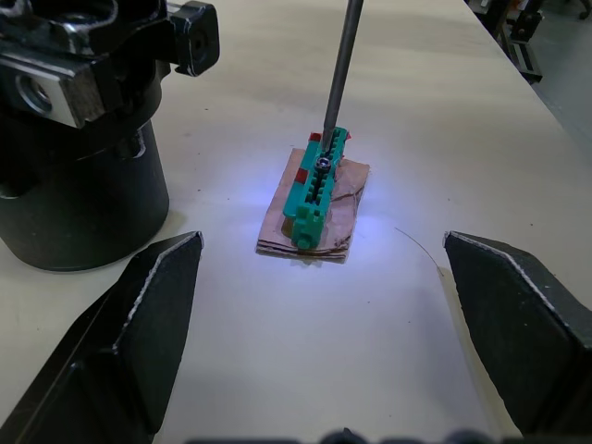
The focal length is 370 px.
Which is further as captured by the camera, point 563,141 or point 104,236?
point 563,141

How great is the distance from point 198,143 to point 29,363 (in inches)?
3.63

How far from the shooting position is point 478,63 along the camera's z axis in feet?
0.72

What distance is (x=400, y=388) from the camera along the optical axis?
0.280 ft

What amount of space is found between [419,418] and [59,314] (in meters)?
0.09

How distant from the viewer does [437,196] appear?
0.13m

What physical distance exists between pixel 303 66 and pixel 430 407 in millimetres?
176

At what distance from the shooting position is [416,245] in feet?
0.38

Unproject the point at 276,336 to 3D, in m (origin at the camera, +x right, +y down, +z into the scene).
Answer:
(-0.005, 0.029, 0.093)

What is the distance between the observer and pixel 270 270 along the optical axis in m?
0.11

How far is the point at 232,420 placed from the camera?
0.08m

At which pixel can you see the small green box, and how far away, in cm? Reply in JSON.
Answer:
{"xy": [317, 187], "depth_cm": 11.5}

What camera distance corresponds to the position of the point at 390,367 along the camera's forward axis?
8.9 centimetres

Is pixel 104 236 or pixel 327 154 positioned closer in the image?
pixel 104 236

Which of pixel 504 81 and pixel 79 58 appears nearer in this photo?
pixel 79 58

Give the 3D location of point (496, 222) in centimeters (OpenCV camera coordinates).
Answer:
(6.9, 0.1, 12.4)

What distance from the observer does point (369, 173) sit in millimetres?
139

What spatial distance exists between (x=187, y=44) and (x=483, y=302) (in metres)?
0.08
